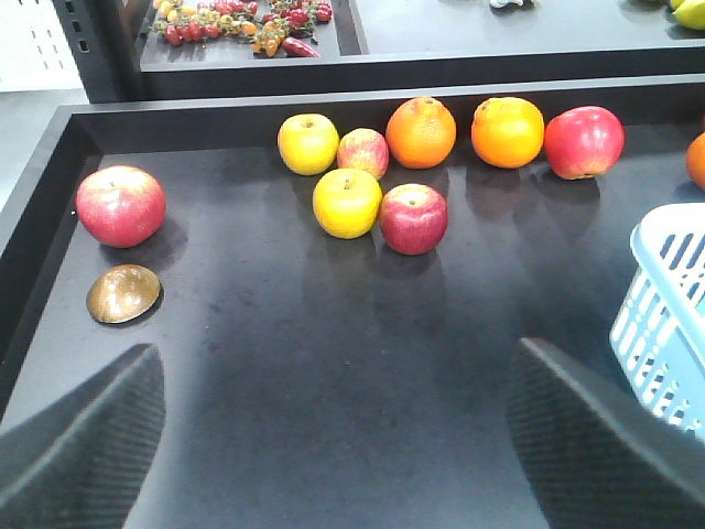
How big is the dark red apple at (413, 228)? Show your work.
Real size ≈ 8.1 cm
Opposite edges: (413, 183), (413, 255)
Size in pixels = 255 − 183 = 72 px
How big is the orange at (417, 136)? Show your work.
Real size ≈ 9.0 cm
Opposite edges: (395, 158), (446, 108)
Size in pixels = √((446 − 395)² + (158 − 108)²) = 71 px
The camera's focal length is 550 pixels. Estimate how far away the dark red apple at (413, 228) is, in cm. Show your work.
Distance from the camera = focal length × real size / size in pixels = 550 × 8.1 / 72 = 61.9 cm
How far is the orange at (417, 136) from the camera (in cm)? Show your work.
Distance from the camera = focal length × real size / size in pixels = 550 × 9.0 / 71 = 69.7 cm
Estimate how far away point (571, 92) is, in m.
0.766
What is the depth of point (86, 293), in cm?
58.7
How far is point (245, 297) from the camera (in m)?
0.584
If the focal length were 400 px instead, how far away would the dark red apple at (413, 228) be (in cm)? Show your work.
Distance from the camera = focal length × real size / size in pixels = 400 × 8.1 / 72 = 45.0 cm
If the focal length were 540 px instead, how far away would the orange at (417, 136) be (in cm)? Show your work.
Distance from the camera = focal length × real size / size in pixels = 540 × 9.0 / 71 = 68.5 cm
